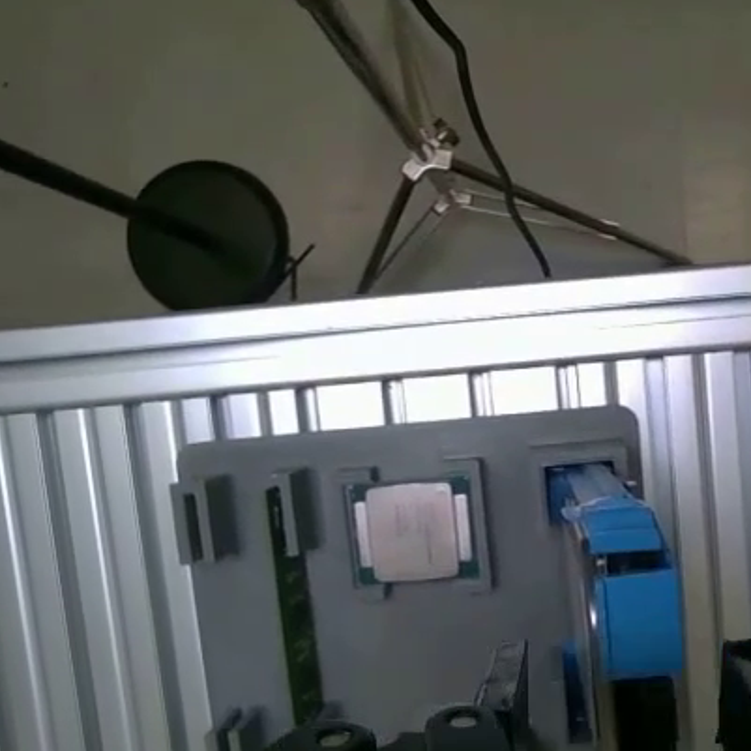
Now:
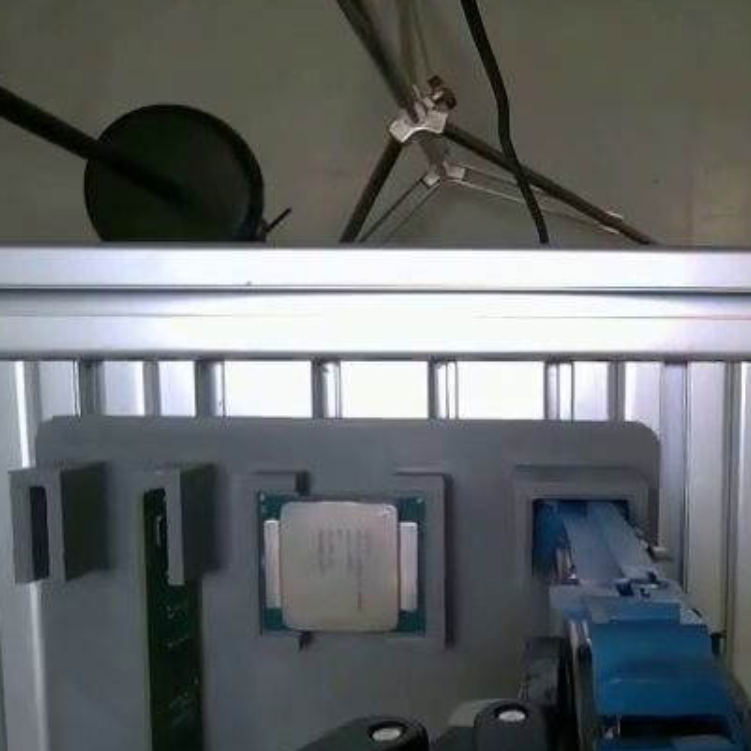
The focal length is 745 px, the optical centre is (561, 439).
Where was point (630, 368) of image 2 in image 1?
[620, 364]
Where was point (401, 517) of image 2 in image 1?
[454, 491]
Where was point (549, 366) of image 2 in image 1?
[559, 369]
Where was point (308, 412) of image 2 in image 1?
[380, 420]
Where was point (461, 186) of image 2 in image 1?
[468, 210]
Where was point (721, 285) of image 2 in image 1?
[685, 296]
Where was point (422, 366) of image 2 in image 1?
[463, 377]
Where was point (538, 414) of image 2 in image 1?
[553, 406]
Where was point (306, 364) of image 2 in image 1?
[377, 383]
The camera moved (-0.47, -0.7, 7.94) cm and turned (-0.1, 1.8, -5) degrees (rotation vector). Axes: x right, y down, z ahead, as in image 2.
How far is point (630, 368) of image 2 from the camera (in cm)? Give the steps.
In image 1: (620, 364)
Lens distortion: small
With the camera's turn undone = (620, 364) rotated by (0.1, -1.8, 5) degrees = (603, 367)
Parallax in x = 603 − 630 = -27 px
Pixels from centre = 603 − 561 = 42 px
Depth = (focal length × move right − pixels from centre × move ahead) / parallax = (745 × (-0.47) − 42 × 7.94) / (-27) = (-350.15 − 333.48) / (-27) = -683.63 / (-27) = 25.3 cm
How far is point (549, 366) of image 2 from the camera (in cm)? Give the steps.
In image 1: (559, 369)
Lens distortion: small
With the camera's turn undone = (559, 369) rotated by (0.1, -1.8, 5) degrees = (542, 367)
Parallax in x = 542 − 549 = -7 px, too small to triangulate
Depth ≈ 26.1 cm
